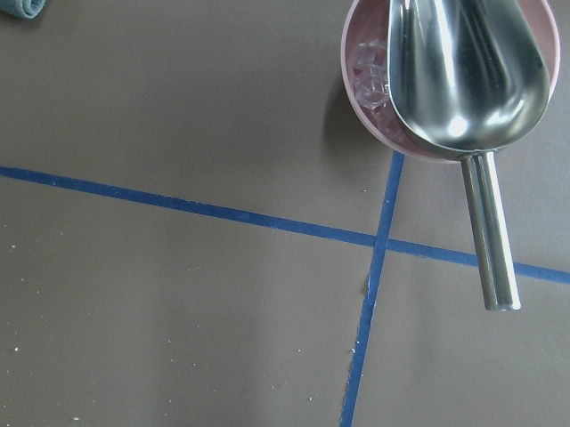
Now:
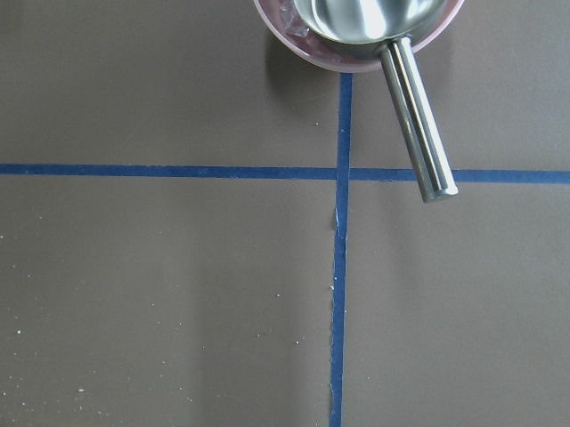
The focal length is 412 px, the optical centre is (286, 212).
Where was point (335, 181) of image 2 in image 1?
[372, 249]
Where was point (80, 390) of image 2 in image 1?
[75, 418]
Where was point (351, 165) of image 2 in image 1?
[390, 236]
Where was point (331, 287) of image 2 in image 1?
[352, 350]
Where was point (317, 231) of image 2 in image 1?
[347, 294]
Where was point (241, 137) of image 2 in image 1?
[288, 190]
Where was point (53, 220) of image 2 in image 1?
[75, 238]
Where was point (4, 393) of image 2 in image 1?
out of view
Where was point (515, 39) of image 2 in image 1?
[557, 147]
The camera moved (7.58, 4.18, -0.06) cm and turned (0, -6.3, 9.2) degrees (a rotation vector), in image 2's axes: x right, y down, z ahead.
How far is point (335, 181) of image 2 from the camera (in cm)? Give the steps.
Match in image 1: (372, 249)
Lens distortion: small
Without the rotation = (372, 249) rotated by (0, 6.3, -9.2) degrees = (425, 232)
Disparity in x = 425 - 335 = 90 px
Pixels from centre = 425 - 286 = 139 px
Depth = (focal length · move right - pixels from centre · move ahead) / disparity = (412 · 7.58 - 139 · (-0.06)) / 90 = (3122.96 - (-8.34)) / 90 = 3131.3 / 90 = 34.8 cm
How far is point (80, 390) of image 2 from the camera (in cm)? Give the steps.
Match in image 1: (75, 418)
Lens distortion: small
Without the rotation = (75, 418) rotated by (0, 6.3, -9.2) degrees = (162, 435)
Disparity in x = 162 - 80 = 82 px
Pixels from centre = 162 - 286 = -124 px
Depth = (focal length · move right - pixels from centre · move ahead) / disparity = (412 · 7.58 - (-124) · (-0.06)) / 82 = (3122.96 - 7.44) / 82 = 3115.52 / 82 = 38.0 cm
